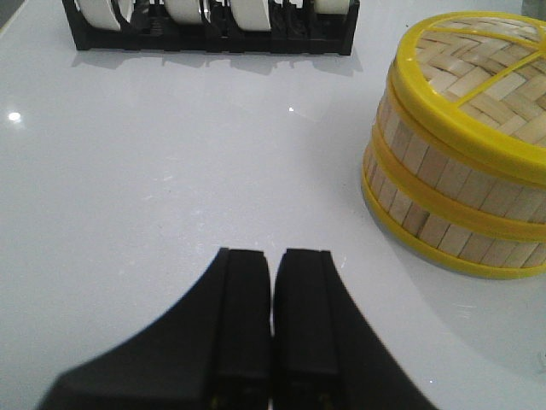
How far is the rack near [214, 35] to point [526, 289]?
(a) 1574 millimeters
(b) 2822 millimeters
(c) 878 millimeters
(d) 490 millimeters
(d) 490 millimeters
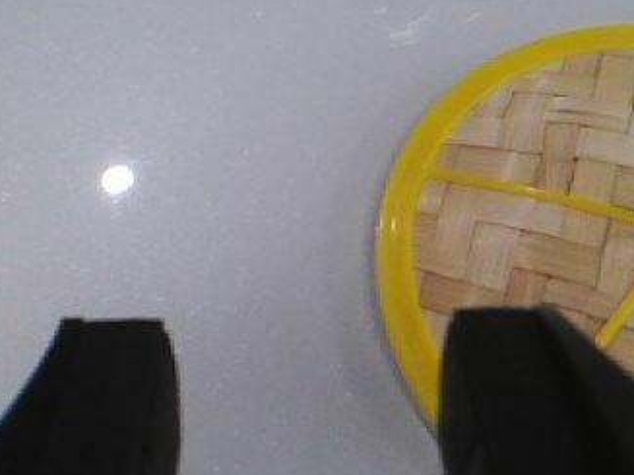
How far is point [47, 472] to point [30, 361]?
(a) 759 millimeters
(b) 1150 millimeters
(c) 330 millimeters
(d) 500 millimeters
(c) 330 millimeters
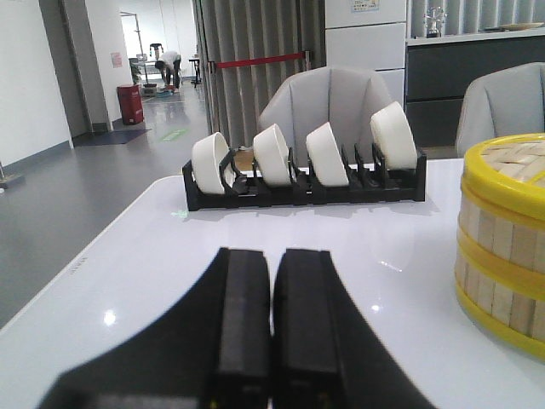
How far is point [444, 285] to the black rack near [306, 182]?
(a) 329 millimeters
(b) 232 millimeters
(a) 329 millimeters
